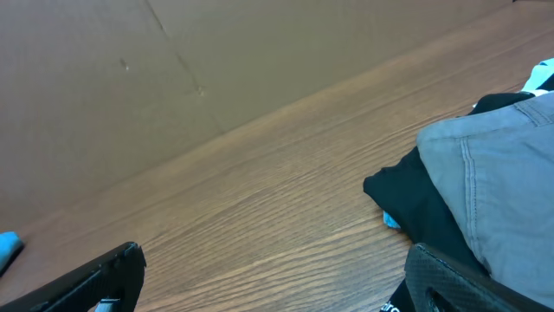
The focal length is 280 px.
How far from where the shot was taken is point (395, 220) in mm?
258

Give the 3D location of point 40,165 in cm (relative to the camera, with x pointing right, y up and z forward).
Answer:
(-52.0, -2.3, 61.7)

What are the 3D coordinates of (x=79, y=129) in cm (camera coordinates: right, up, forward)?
(-41.1, 5.3, 58.6)

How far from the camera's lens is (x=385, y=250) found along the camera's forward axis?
0.27 metres

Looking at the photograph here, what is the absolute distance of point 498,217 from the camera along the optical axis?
19.7 cm

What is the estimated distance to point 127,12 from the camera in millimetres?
496

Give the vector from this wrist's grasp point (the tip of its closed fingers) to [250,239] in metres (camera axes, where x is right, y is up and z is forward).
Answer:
(-0.029, -0.070, 0.253)

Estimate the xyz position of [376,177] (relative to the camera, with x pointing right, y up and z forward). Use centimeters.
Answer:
(10.5, -2.3, 28.9)

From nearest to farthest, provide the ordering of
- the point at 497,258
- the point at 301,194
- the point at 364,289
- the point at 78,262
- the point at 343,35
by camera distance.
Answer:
the point at 497,258, the point at 364,289, the point at 301,194, the point at 78,262, the point at 343,35

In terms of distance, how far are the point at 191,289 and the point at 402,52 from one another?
59.1cm

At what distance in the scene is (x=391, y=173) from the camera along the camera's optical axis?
28.8cm

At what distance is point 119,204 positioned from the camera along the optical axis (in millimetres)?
572

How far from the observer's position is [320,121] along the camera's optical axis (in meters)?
0.51

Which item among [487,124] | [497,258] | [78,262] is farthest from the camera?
[78,262]

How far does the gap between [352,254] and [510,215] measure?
0.13m

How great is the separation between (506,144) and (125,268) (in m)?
0.32

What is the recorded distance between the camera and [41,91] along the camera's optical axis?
21.16 inches

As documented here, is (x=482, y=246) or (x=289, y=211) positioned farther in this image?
(x=289, y=211)

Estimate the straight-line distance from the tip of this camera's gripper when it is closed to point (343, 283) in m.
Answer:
0.19

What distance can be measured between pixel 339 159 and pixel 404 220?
0.530 feet

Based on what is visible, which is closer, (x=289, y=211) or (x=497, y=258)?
(x=497, y=258)

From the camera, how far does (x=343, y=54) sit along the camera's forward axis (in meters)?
0.58

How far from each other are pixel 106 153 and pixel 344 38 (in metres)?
0.57

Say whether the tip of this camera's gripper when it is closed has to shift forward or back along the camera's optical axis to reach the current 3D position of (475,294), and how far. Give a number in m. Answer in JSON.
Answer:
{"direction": "back", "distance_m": 0.031}

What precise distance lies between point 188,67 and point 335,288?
479 mm

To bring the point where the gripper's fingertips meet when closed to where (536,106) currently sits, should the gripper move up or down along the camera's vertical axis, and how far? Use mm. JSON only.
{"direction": "up", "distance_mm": 83}

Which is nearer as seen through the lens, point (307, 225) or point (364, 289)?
point (364, 289)
